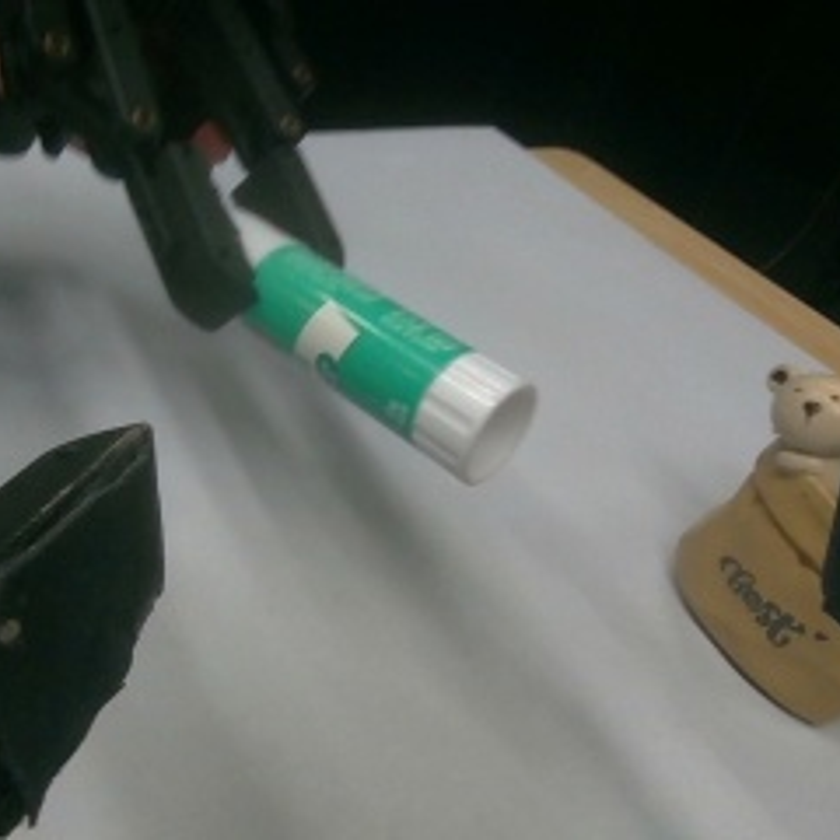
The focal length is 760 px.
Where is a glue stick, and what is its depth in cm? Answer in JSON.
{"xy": [428, 386], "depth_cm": 15.4}
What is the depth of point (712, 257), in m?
0.57
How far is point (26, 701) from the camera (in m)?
0.06
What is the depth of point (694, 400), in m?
0.38
